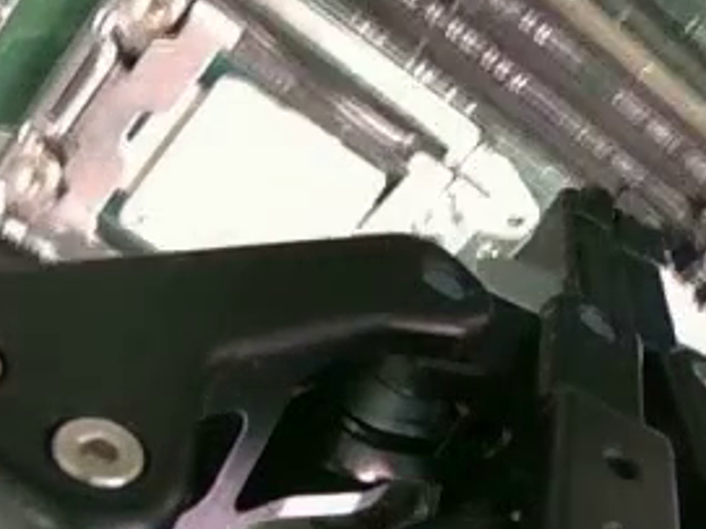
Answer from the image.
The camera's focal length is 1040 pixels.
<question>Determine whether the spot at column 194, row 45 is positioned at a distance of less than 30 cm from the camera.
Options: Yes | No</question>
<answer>Yes</answer>
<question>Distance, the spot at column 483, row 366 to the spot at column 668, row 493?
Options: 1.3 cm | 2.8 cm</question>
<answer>2.8 cm</answer>
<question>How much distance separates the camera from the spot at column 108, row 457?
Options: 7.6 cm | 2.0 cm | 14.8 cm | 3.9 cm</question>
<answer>7.6 cm</answer>
